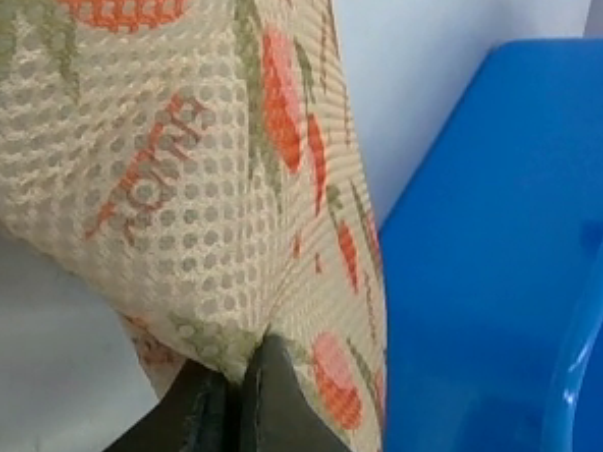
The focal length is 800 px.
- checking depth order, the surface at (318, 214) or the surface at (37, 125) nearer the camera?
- the surface at (37, 125)
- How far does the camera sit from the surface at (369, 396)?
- 0.169 m
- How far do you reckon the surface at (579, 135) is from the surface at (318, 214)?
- 0.298 m
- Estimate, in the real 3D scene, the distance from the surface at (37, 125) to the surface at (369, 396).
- 0.099 m
